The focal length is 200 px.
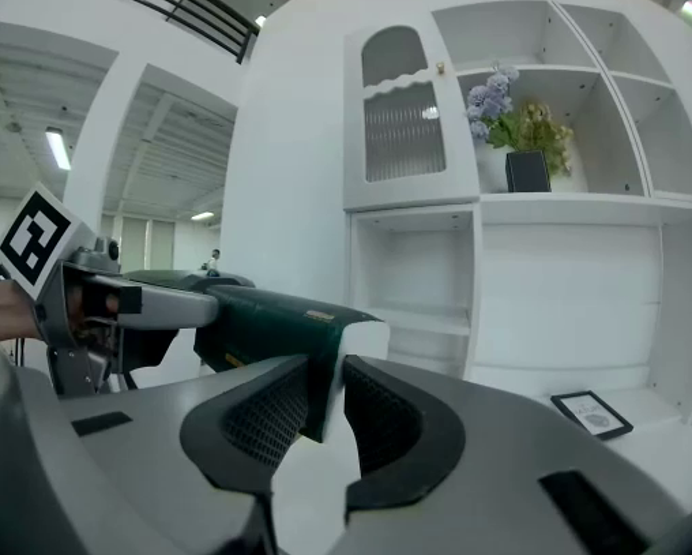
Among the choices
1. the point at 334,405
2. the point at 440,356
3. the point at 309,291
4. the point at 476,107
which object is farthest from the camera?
the point at 309,291

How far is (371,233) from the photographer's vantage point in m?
0.546

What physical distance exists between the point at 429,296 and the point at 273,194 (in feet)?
2.834

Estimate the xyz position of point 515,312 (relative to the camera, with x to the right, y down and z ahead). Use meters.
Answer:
(0.483, 0.113, 0.503)

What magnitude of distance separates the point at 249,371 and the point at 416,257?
24.31 inches

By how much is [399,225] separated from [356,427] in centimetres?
51.3

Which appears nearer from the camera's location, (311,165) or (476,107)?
(476,107)

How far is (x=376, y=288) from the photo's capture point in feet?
2.033

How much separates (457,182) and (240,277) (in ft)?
2.382

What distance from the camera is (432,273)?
0.613 metres

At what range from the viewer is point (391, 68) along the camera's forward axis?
1.219 ft

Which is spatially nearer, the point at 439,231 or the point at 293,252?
the point at 439,231

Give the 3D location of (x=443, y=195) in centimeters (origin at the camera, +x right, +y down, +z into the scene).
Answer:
(19.0, -15.3, 35.8)

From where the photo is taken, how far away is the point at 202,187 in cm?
321.3

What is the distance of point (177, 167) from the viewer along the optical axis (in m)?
2.295

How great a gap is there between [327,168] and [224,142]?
2.085 meters

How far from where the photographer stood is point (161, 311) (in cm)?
11.2

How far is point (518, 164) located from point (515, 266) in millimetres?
287

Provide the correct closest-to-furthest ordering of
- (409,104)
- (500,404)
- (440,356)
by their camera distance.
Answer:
(500,404)
(409,104)
(440,356)

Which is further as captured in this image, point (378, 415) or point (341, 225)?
point (341, 225)

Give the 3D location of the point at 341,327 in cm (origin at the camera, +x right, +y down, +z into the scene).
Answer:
(-0.2, 2.7, 10.8)

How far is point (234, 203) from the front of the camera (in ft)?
3.768

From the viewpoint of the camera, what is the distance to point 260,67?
1031mm
